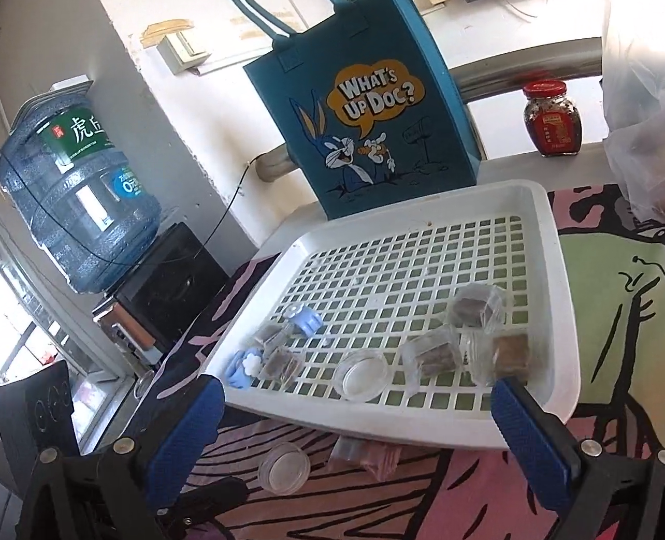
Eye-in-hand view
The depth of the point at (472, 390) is 0.167 metres.
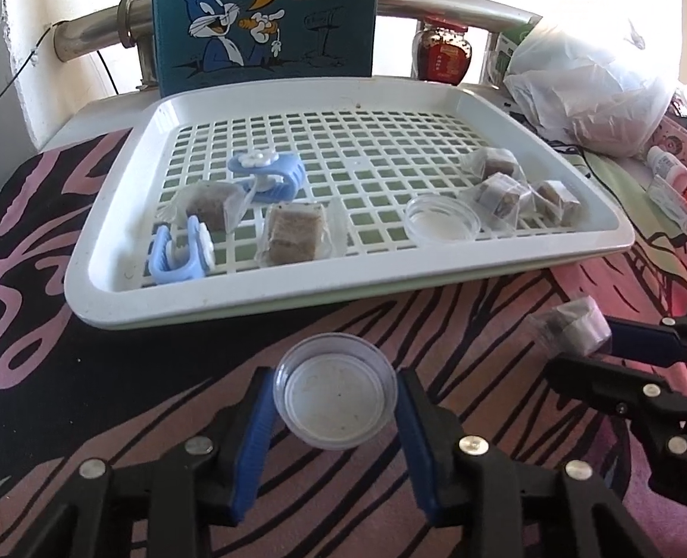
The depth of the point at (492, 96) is 0.460 metres.
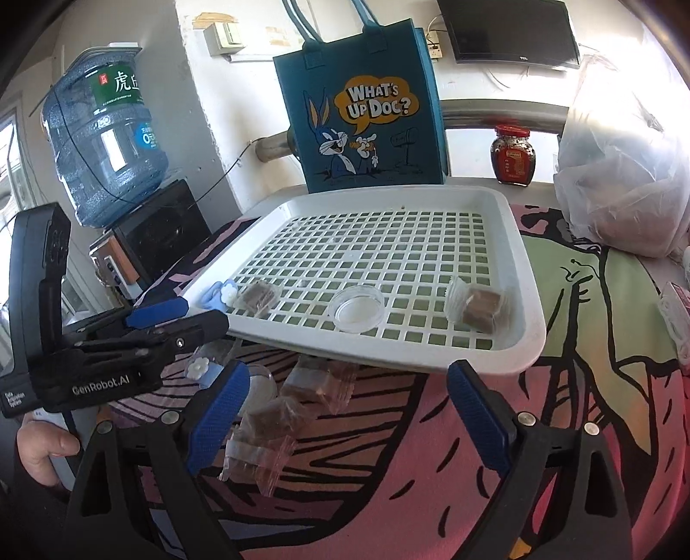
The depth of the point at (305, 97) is 0.370 metres.
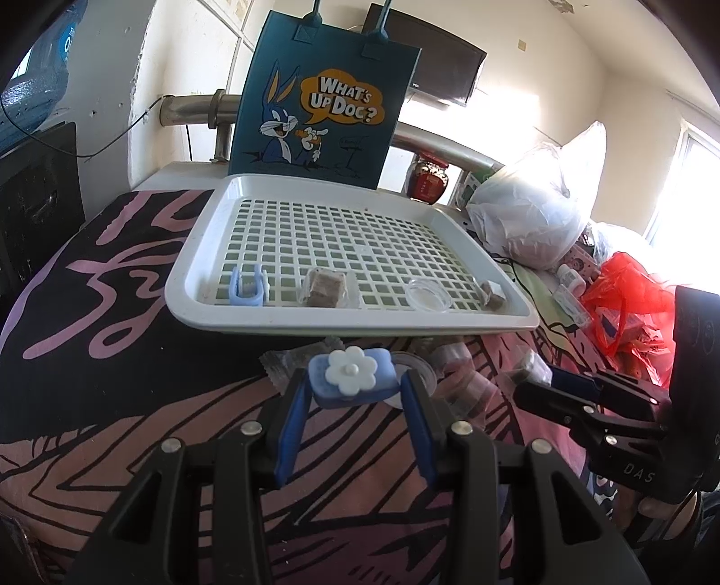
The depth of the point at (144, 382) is 0.121 metres.
